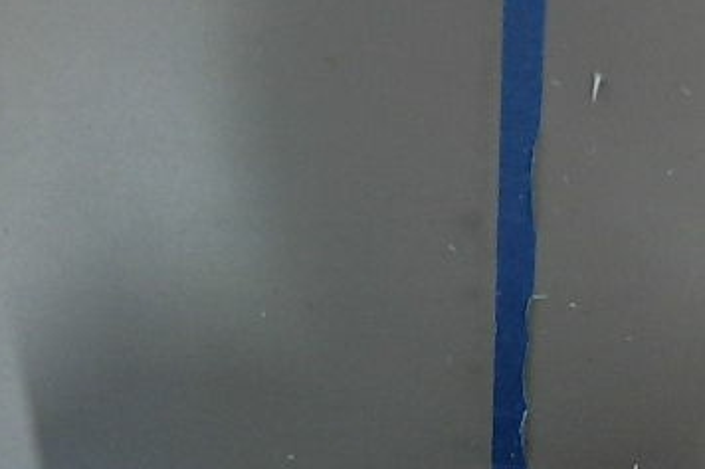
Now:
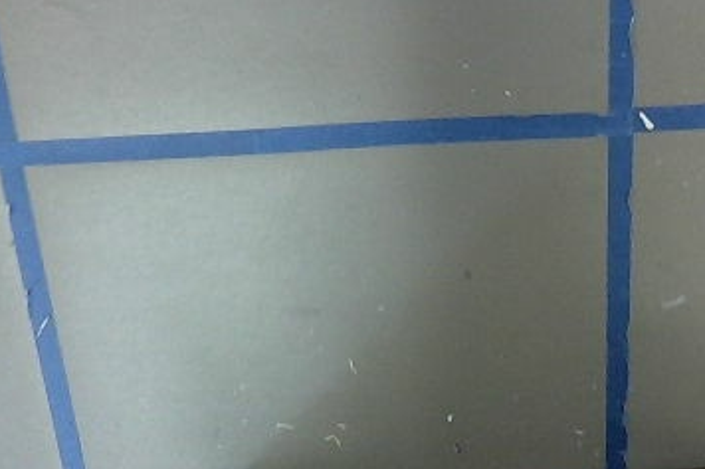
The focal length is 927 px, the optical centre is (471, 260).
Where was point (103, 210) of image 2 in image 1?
out of view
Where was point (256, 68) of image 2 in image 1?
[1, 441]
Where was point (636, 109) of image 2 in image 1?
out of view
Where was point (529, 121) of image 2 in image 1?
out of view
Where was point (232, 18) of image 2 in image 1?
out of view
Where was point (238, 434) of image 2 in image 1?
out of view
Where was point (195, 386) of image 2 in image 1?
out of view
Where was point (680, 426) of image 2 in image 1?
out of view
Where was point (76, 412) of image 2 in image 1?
out of view
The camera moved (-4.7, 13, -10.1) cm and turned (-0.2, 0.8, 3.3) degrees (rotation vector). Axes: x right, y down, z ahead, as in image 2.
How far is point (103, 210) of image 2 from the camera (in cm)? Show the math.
In image 1: out of view, so can't triangulate
Depth ≈ 37.0 cm
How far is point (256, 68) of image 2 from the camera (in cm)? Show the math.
In image 1: (1, 441)
Lens distortion: small
With the camera's turn undone = (1, 441) rotated by (0.2, -0.8, -3.3) degrees = (-4, 466)
Parallax in y = 466 − 68 = 398 px
Pixels from centre = 466 − 260 = 206 px
Depth = (focal length × move down − pixels from centre × move ahead) ÷ parallax = (927 × 13 − 206 × (-10.1)) ÷ 398 = (12051 − (-2080.6)) ÷ 398 = 14131.6 ÷ 398 = 35.5 cm
